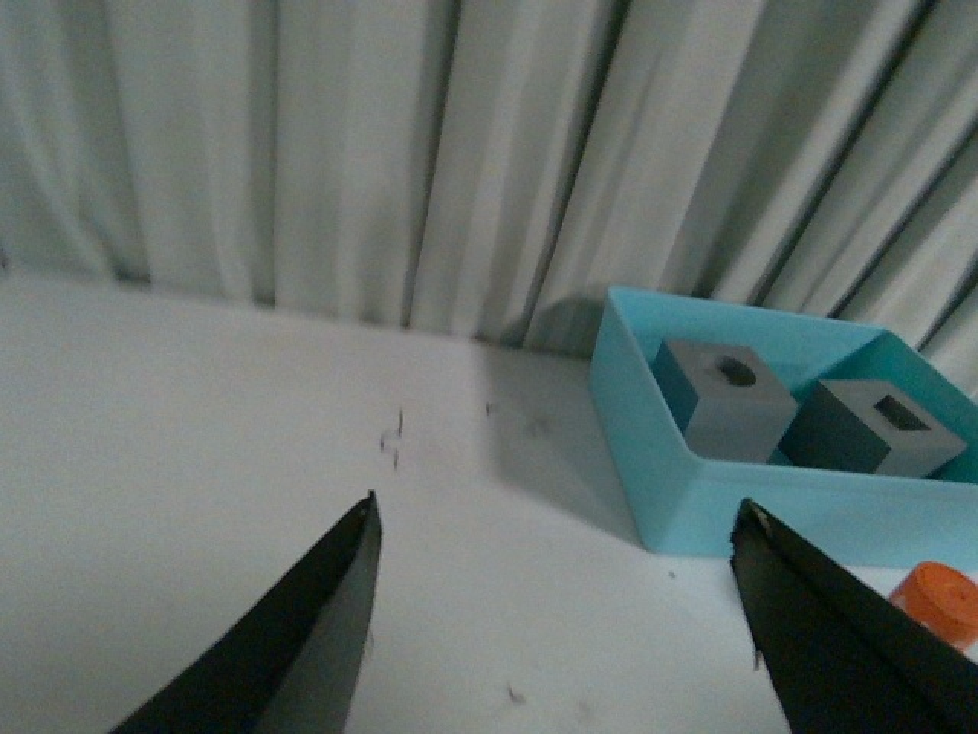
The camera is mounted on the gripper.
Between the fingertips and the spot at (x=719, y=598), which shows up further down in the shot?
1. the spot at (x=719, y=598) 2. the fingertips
1. the spot at (x=719, y=598)
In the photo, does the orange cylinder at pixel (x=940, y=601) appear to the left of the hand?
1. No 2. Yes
1. No
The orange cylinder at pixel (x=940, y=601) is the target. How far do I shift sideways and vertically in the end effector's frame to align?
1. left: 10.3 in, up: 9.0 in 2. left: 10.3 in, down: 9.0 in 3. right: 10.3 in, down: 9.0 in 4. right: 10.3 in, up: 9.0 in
3. right: 10.3 in, down: 9.0 in
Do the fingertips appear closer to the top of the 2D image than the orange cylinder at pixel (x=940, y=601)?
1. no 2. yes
2. yes
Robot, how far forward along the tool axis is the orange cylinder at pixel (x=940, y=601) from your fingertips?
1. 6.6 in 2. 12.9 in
1. 6.6 in
